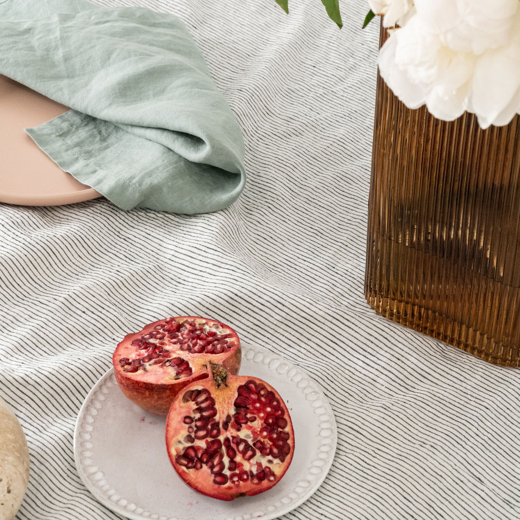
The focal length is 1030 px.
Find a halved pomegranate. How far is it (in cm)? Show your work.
Pixel: (229, 435)
Edges: (180, 393), (279, 479)
Size in pixels = √((279 − 180)² + (479 − 393)²) = 131 px
Physical size ≈ 8.5 cm
Distance from the camera = focal length × physical size ÷ size in pixels = 1030 × 8.5 ÷ 131 = 66.8 cm
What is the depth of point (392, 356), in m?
0.809
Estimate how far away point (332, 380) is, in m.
0.790
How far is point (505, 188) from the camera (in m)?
0.707
